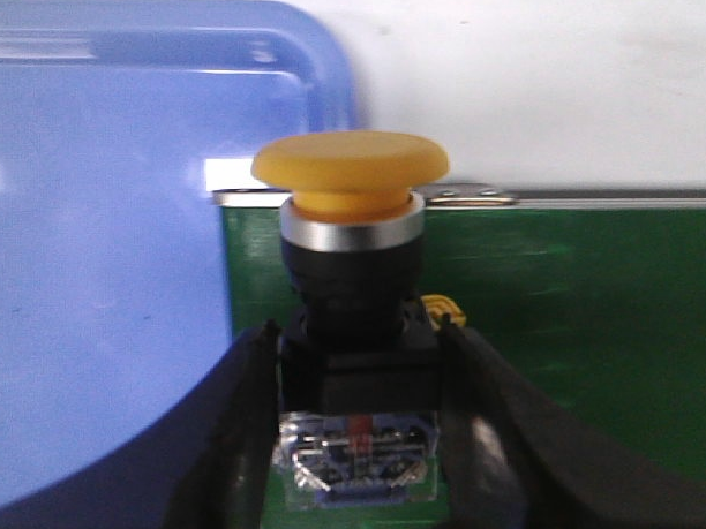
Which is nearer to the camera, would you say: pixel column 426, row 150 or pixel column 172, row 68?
Of the two, pixel column 426, row 150 and pixel column 172, row 68, the one nearest the camera is pixel column 426, row 150.
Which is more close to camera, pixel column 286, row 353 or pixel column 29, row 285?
Pixel column 286, row 353 and pixel column 29, row 285 differ in depth, and the closer of them is pixel column 286, row 353.
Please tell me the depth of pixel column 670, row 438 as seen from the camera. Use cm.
The distance from the camera to pixel column 670, row 438 is 21.9 cm.
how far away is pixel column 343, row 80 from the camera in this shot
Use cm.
In this image, the depth of pixel column 343, row 80 is roughly 23.4 cm.
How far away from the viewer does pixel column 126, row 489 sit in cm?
The camera is separated from pixel column 126, row 489 by 6.7 cm.
